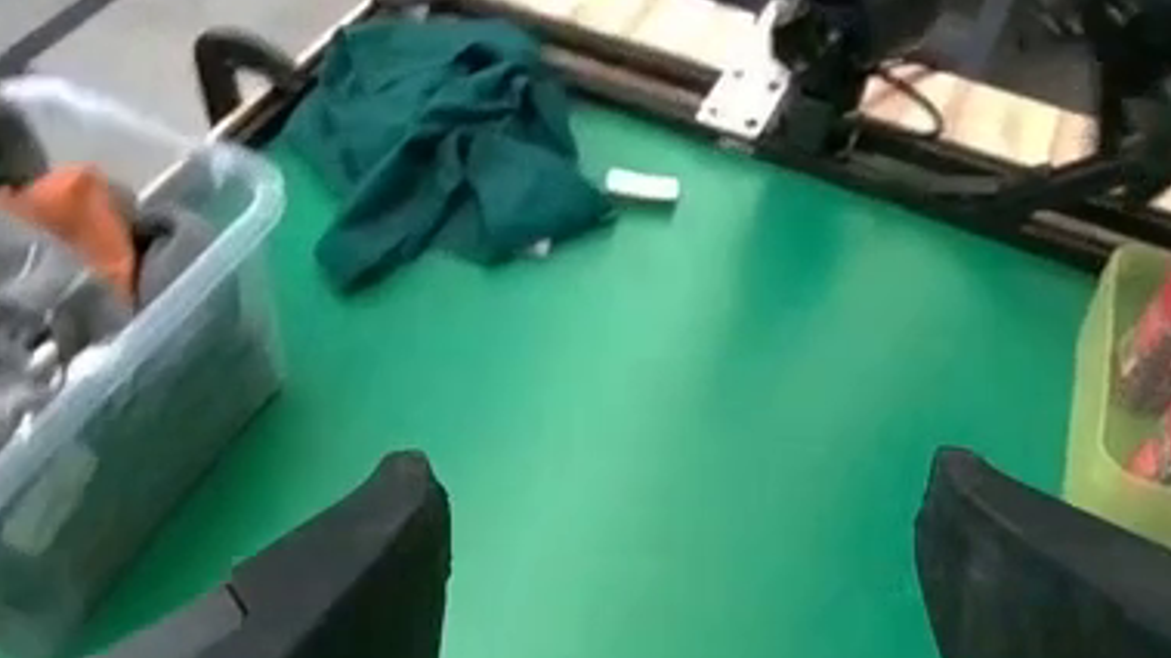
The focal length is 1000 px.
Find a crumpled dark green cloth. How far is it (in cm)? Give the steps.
Pixel: (455, 134)
Edges: (319, 178), (567, 102)
Size in pixels = √((567 - 319)² + (178 - 102)²) = 259 px
Real size ≈ 18.8 cm
Distance from the camera = focal length × real size / size in pixels = 1000 × 18.8 / 259 = 72.6 cm
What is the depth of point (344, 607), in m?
0.072
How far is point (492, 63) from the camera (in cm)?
75.5
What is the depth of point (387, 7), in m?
0.834
